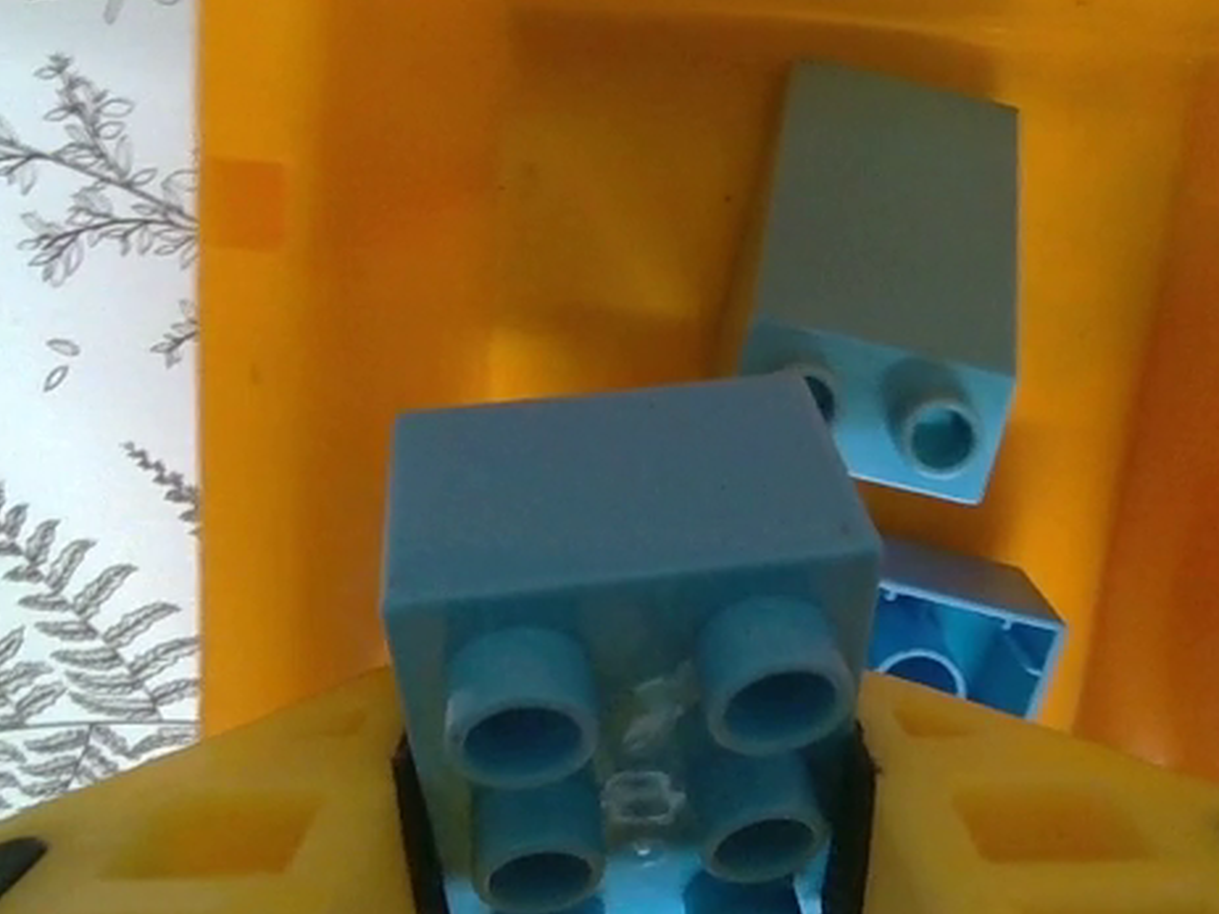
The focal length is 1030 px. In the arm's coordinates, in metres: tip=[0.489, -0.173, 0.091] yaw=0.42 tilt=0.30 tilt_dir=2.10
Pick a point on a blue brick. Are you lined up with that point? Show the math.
Blue brick: at (620, 546)
Going straight down, the gripper lands at: (634, 722)
Gap right in the picture: about -0.001 m
Gap up in the picture: about 0.025 m
Picture right, in the arm's axes = (cos(yaw), sin(yaw)) = (cos(0.42), sin(0.42)) = (0.913, 0.408)
Picture up, in the arm's axes = (-sin(yaw), cos(yaw)) = (-0.408, 0.913)
Move = gap right * picture right + gap up * picture up = -0.001 * (0.913, 0.408) + 0.025 * (-0.408, 0.913) = (-0.011, 0.022) m
New position = tip + move = (0.489, -0.173) + (-0.011, 0.022) = (0.478, -0.151) m
Length of the move = sqrt((-0.011)^2 + 0.022^2) = 0.025 m
Lined up (within 0.02 m)? 0.025 >= 0.02, so no
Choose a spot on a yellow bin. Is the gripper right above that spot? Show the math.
Yellow bin: at (261, 212)
Going straight down, the gripper lands at: (634, 722)
Gap right in the picture: about -0.028 m
Gap up in the picture: about 0.047 m
Picture right, in the arm's axes = (cos(yaw), sin(yaw)) = (cos(0.42), sin(0.42)) = (0.913, 0.408)
Picture up, in the arm's axes = (-sin(yaw), cos(yaw)) = (-0.408, 0.913)
Move = gap right * picture right + gap up * picture up = -0.028 * (0.913, 0.408) + 0.047 * (-0.408, 0.913) = (-0.045, 0.031) m
New position = tip + move = (0.489, -0.173) + (-0.045, 0.031) = (0.444, -0.142) m
Length of the move = sqrt((-0.045)^2 + 0.031^2) = 0.055 m
Lined up (within 0.02 m)? 0.055 >= 0.02, so no
